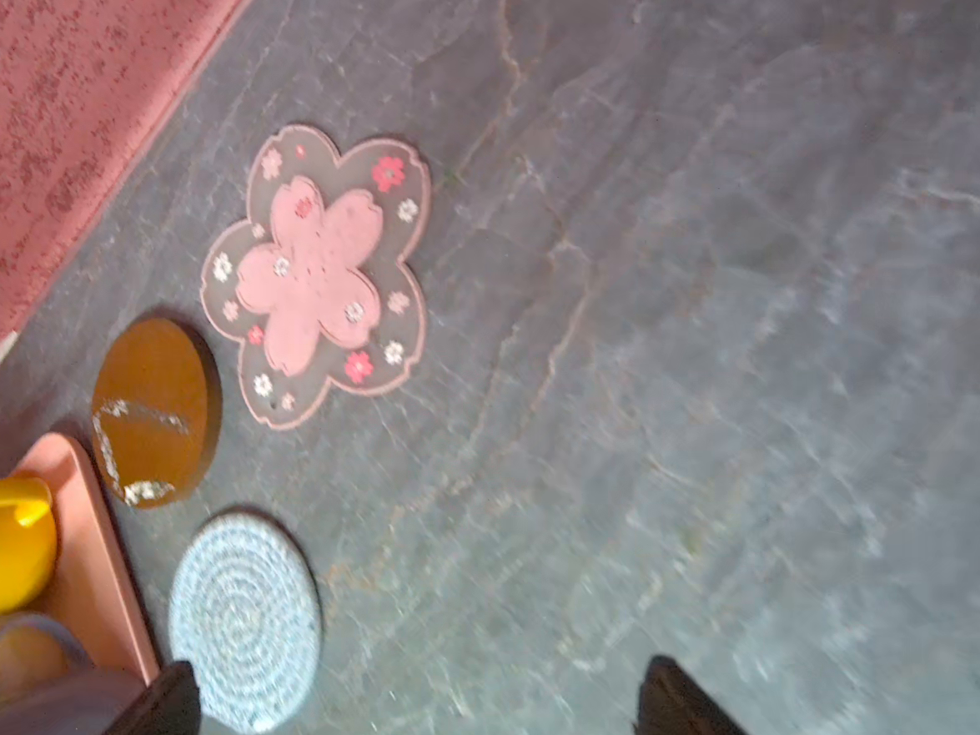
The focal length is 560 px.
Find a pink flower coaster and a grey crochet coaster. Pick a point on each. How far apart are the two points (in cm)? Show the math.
Pink flower coaster: pixel (307, 284), depth ≈ 30.3 cm
Grey crochet coaster: pixel (246, 614), depth ≈ 29.9 cm
Offset across the image ≈ 16.8 cm
Depth offset = 30.3 - 29.9 = 0.4 cm
Distance = √(offset across the image² + depth offset²) = √(16.8² + 0.4²) = 16.8 cm
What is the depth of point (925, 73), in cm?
18.4
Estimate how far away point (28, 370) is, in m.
0.435
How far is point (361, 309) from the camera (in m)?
0.284
